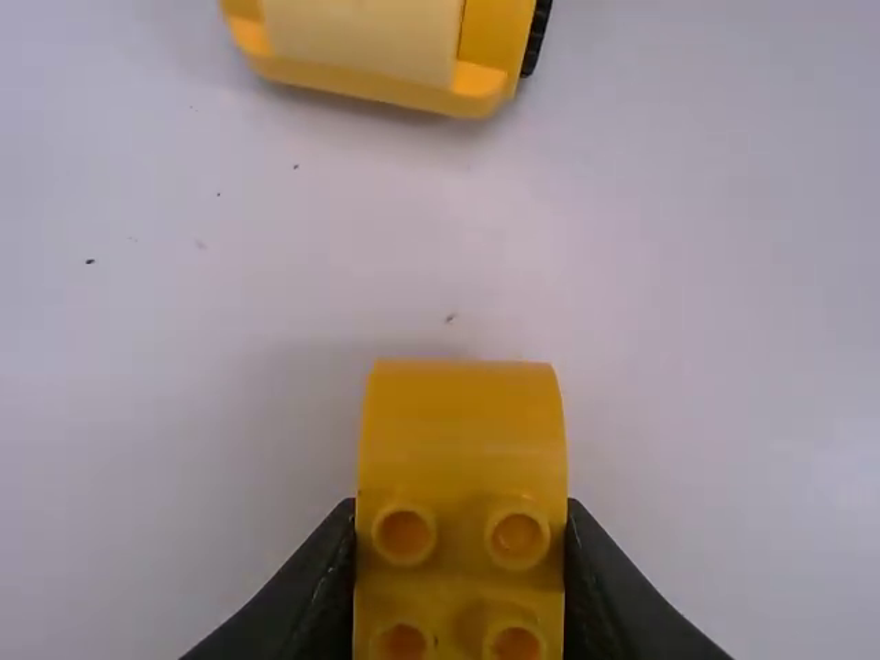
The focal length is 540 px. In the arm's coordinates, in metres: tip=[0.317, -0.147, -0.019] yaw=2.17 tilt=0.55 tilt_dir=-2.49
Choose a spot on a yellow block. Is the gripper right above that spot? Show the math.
Yellow block: pixel (461, 443)
Spot straight below the gripper: (454, 530)
Error right in the image: about 0.001 m
Error up in the image: about 0.016 m
Image right, in the arm's axes = (cos(yaw), sin(yaw)) = (cos(2.17), sin(2.17)) = (-0.564, 0.826)
Image up, in the arm's axes = (-sin(yaw), cos(yaw)) = (-0.826, -0.564)
Move = error right * image right + error up * image up = 0.001 * (-0.564, 0.826) + 0.016 * (-0.826, -0.564) = (-0.014, -0.008) m
Target = tip + move = (0.317, -0.147) + (-0.014, -0.008) = (0.303, -0.155) m
Distance to move = sqrt((-0.014)^2 + (-0.008)^2) = 0.016 m
Lined up (within 0.02 m)? 0.016 < 0.02, so yes
